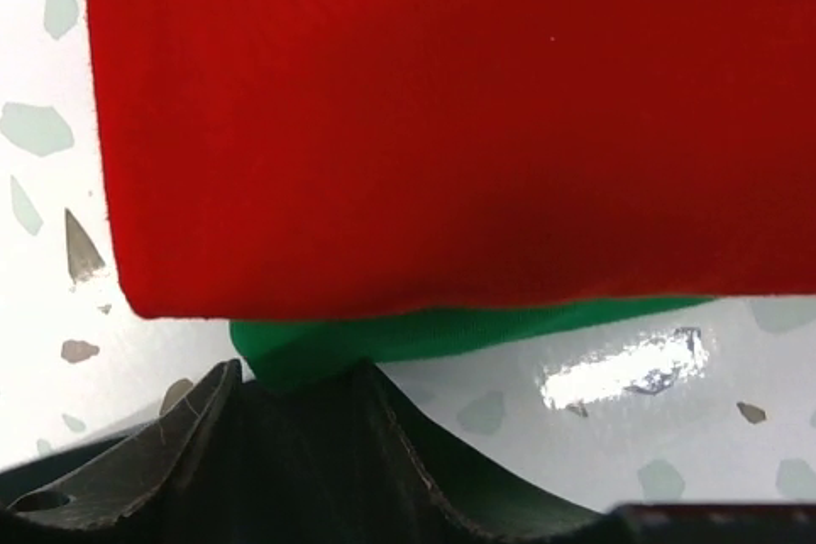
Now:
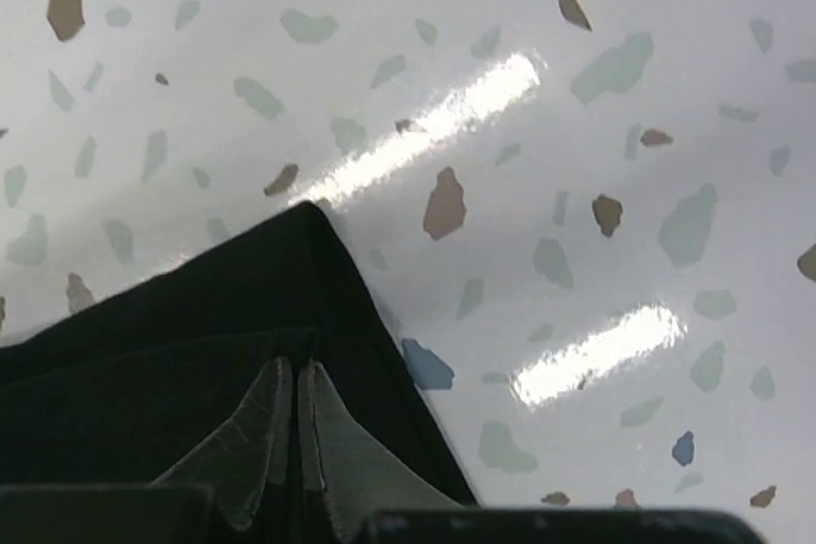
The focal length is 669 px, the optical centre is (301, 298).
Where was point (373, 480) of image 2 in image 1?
on the gripper
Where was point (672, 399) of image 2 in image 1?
out of view
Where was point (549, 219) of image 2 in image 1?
out of view
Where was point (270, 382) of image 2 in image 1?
on the gripper
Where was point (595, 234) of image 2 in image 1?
out of view
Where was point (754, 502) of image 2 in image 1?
out of view
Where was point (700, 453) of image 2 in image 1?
out of view
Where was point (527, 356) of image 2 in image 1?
out of view
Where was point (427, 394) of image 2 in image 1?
out of view
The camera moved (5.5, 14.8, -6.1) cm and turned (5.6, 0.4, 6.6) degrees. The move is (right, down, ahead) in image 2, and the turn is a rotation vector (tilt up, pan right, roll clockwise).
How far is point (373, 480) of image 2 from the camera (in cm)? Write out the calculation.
In image 1: it moves with the camera, so can't triangulate
Depth by eye ≈ 8.3 cm
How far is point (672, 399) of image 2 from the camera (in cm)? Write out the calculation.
In image 1: out of view, so can't triangulate
Depth by eye ≈ 20.9 cm
